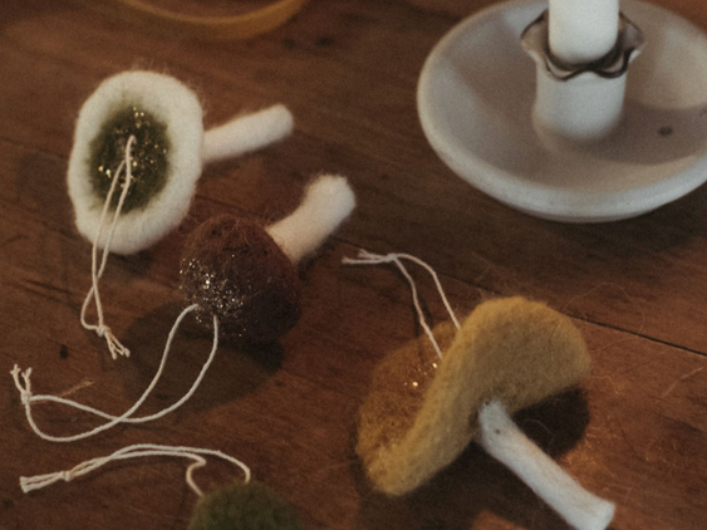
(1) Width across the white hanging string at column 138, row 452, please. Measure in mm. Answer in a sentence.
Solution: The white hanging string at column 138, row 452 measures 4 mm across.
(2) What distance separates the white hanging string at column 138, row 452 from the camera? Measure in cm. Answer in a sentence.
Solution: The distance from the camera to the white hanging string at column 138, row 452 is 58.1 cm.
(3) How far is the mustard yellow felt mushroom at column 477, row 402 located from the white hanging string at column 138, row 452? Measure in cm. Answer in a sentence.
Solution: The real-world distance between the mustard yellow felt mushroom at column 477, row 402 and the white hanging string at column 138, row 452 is approximately 10.4 cm.
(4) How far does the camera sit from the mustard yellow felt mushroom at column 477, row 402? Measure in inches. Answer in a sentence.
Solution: Seen from the camera, the mustard yellow felt mushroom at column 477, row 402 lies at a depth of 22.1 in.
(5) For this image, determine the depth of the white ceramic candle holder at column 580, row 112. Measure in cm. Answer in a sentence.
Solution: The white ceramic candle holder at column 580, row 112 lies at roughly 63.1 cm from the camera.
